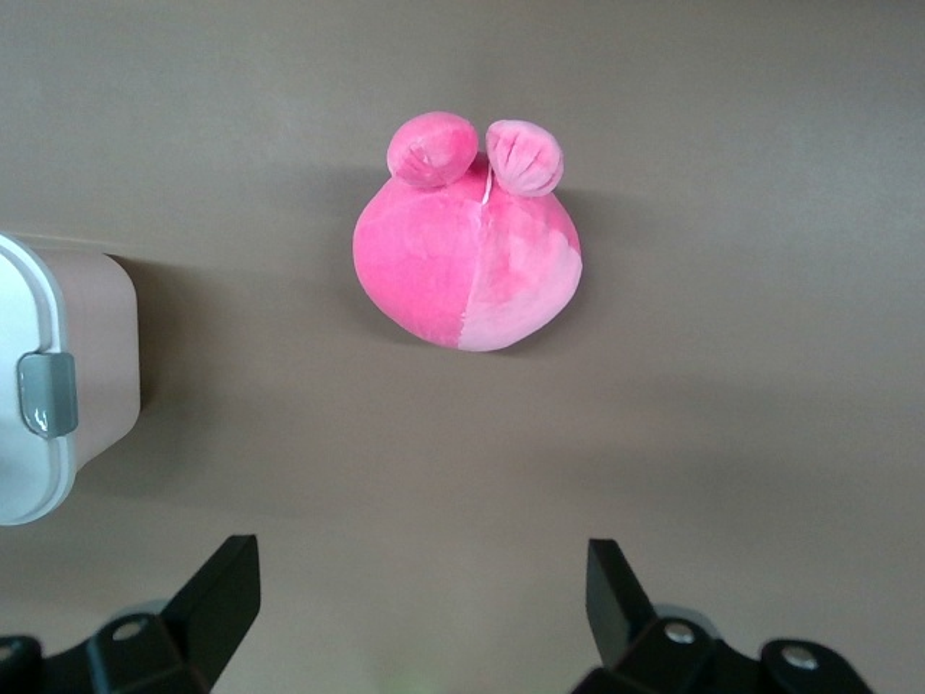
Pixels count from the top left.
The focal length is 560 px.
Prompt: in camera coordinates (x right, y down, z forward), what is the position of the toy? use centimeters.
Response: 0.1, -6.7, 39.0

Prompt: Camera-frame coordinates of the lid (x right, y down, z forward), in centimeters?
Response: -32.0, 1.2, 41.2

